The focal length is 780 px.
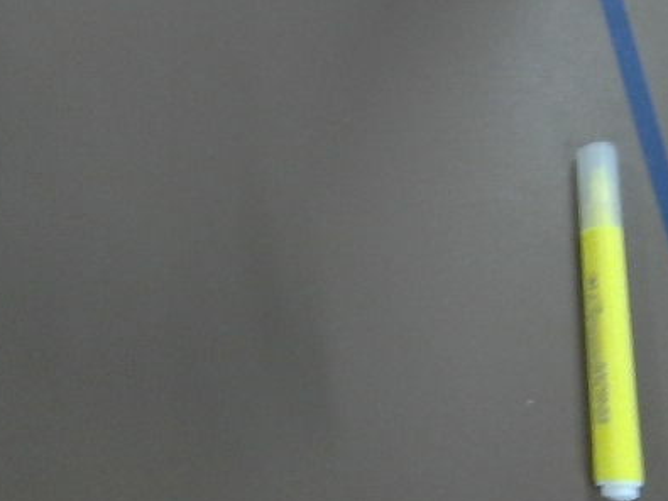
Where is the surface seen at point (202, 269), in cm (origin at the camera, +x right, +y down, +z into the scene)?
(-4.9, 0.7, 29.6)

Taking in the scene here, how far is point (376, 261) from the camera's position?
297 mm

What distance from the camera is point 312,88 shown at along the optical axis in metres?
0.318

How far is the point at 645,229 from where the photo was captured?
0.987ft

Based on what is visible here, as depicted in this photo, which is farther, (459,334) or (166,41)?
(166,41)

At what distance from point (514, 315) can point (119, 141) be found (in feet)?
0.548

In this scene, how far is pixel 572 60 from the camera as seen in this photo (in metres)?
0.324

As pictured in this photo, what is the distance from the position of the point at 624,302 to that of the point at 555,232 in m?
0.037

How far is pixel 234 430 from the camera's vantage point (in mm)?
279

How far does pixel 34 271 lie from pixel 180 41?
0.356ft

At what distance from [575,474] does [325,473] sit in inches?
3.44

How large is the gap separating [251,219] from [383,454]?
9.9 centimetres

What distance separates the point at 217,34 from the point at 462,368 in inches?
6.61

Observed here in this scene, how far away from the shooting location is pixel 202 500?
10.71 inches

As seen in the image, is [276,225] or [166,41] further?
[166,41]

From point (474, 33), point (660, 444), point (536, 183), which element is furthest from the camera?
point (474, 33)

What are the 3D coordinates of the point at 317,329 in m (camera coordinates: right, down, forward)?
(-0.006, 0.029, 0.289)

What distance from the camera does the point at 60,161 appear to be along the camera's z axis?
0.309m

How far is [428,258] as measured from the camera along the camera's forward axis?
0.974ft

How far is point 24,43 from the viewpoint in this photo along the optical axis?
0.324 m

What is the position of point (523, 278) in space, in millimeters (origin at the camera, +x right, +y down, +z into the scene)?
(72, 11, 295)

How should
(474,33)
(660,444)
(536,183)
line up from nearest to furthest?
(660,444), (536,183), (474,33)
